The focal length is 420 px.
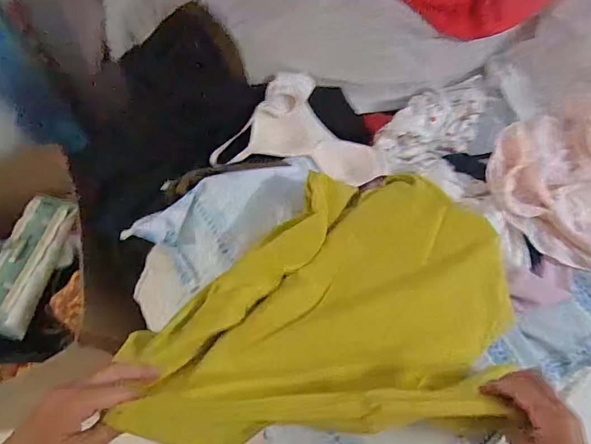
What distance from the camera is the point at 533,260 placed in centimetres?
75.8

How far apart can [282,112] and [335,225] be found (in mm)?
260

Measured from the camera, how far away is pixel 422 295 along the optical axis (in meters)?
0.605

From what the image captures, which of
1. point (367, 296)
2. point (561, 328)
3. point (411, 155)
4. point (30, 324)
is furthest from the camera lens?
point (30, 324)

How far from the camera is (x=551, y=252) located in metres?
0.760

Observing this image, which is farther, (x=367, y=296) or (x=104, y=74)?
(x=104, y=74)

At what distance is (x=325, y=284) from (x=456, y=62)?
2.227ft

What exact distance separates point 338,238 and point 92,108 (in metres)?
0.915

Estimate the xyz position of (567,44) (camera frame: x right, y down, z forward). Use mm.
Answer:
(594, -389, 907)

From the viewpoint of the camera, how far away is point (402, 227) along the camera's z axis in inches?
26.79

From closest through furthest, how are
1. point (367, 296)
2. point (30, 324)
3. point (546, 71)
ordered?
point (367, 296) → point (546, 71) → point (30, 324)

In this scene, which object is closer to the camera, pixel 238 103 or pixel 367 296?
pixel 367 296

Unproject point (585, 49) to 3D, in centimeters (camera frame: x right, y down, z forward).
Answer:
(61.1, -36.5, 87.7)

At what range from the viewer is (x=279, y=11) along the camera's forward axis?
0.762 metres

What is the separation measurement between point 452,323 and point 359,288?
0.135 meters

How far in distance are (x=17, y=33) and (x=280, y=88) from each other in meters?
0.796

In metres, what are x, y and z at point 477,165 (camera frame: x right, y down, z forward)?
(0.346, -0.108, 0.797)

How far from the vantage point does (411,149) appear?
84.3 centimetres

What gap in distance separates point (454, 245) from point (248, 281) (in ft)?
1.104

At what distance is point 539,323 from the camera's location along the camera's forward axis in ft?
2.359

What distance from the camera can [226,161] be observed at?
0.786 meters

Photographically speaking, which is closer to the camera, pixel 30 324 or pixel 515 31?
pixel 515 31

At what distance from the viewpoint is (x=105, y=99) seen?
1181 millimetres
